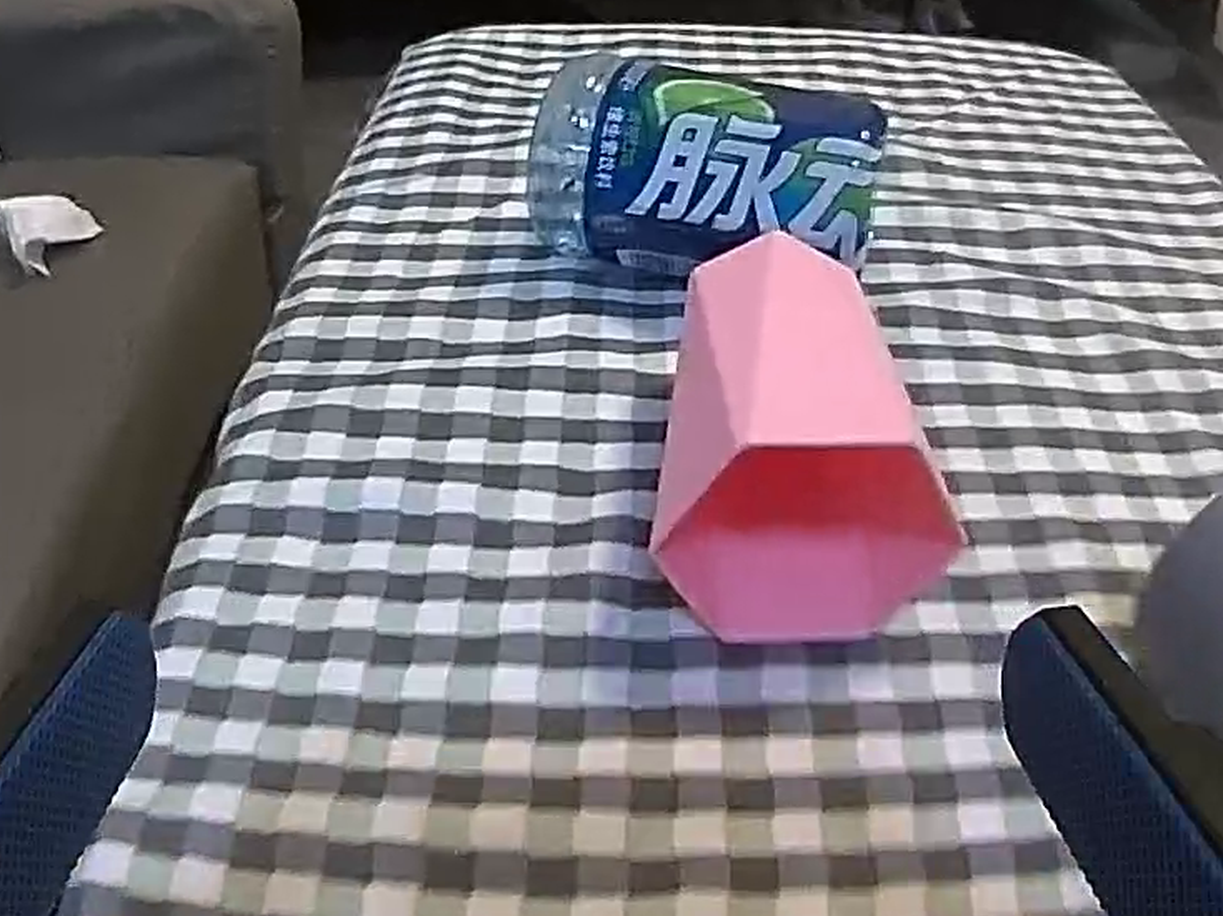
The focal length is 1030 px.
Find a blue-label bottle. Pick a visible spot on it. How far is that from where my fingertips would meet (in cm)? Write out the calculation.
Where the fingertips would meet: at (574, 585), depth: about 13.1 cm
Blue-label bottle: at (713, 169), depth: about 30.8 cm
Ahead = object depth - fingertip depth = 30.8 - 13.1 = 17.7 cm
Right of the fingertips: about 4.2 cm
Down from the fingertips: about -8.0 cm
Total distance = sqrt(ahead^2 + right^2 + down^2) = sqrt(17.7^2 + 4.2^2 + (-8.0)^2) = 19.9 cm
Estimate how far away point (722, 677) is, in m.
0.222
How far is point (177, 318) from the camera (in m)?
0.726
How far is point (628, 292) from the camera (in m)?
0.340
